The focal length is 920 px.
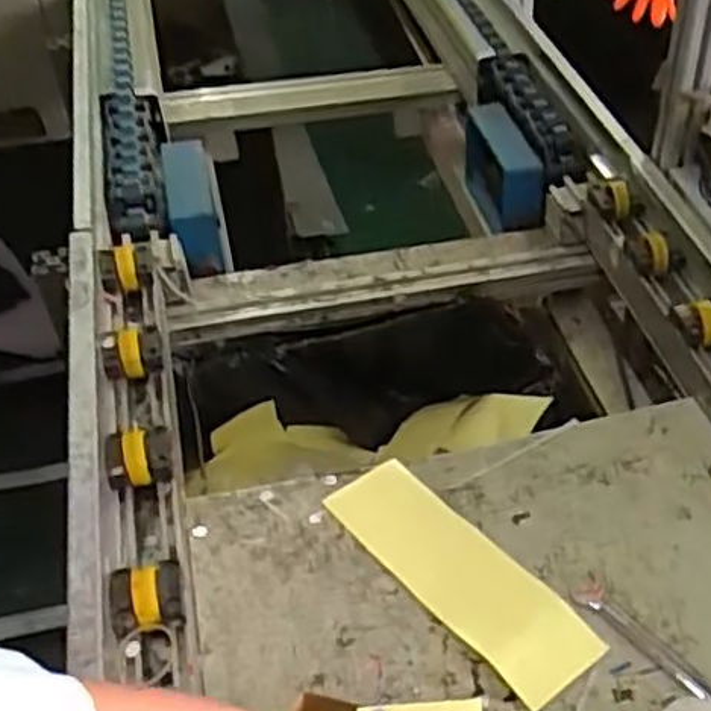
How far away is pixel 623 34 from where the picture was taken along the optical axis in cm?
136.3

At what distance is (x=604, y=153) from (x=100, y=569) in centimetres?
74.2

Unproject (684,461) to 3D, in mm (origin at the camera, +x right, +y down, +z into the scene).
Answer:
(302, 97, 806)

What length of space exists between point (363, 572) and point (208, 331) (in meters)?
0.378

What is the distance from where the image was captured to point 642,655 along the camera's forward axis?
67.5 centimetres

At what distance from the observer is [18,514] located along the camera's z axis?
4.984ft

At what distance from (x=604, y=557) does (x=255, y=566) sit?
0.292 metres

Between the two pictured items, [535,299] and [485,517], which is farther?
[535,299]

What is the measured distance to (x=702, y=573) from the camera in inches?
28.34

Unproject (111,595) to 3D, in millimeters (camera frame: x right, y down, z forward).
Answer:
(-177, 178, 693)

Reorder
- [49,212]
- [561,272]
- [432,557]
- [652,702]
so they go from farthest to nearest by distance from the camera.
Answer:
[49,212], [561,272], [432,557], [652,702]

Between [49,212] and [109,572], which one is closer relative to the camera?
[109,572]

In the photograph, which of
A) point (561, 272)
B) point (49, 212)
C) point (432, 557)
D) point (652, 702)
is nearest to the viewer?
point (652, 702)

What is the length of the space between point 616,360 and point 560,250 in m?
0.154

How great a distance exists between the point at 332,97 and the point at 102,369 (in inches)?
26.29

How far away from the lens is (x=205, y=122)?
53.41 inches

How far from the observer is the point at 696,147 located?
1.002 metres

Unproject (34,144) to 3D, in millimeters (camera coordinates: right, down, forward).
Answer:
(-436, -285, 1388)

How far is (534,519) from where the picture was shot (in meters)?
0.788

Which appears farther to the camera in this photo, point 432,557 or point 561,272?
point 561,272

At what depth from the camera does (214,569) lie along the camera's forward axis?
76.3 cm

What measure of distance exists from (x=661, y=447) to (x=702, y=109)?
38.9 centimetres

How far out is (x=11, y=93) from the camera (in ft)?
4.997
